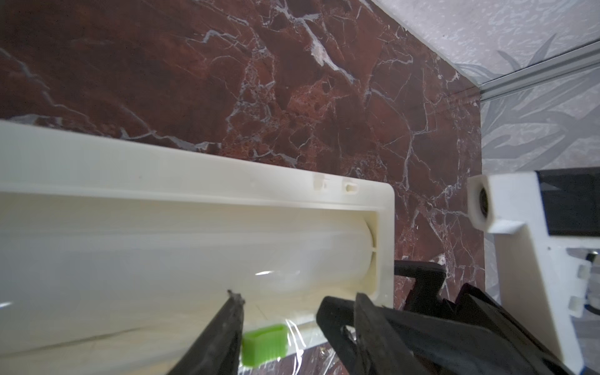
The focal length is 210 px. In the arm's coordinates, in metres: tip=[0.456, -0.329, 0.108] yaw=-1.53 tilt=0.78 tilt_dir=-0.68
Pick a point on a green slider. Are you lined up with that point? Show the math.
Green slider: at (264, 344)
Spot straight below the gripper: (236, 261)
Offset right in the image ~ -0.013 m, after correcting for the viewing angle (in raw pixels, the point is right of the landing spot)
Offset up in the image ~ -0.016 m
Image right, in the arm's axes = (cos(yaw), sin(yaw)) = (cos(-1.53), sin(-1.53)) = (0.041, -0.999)
Image up, in the arm's axes = (-sin(yaw), cos(yaw)) = (0.999, 0.041)
Move = offset right * image right + offset up * image up = -0.013 * (0.041, -0.999) + (-0.016) * (0.999, 0.041) = (-0.017, 0.012) m
New position = tip + move = (0.456, -0.329) + (-0.017, 0.012) = (0.439, -0.317) m
Distance to move = sqrt((-0.017)**2 + 0.012**2) = 0.021 m
Lined up (within 0.02 m)? 0.021 >= 0.02, so no
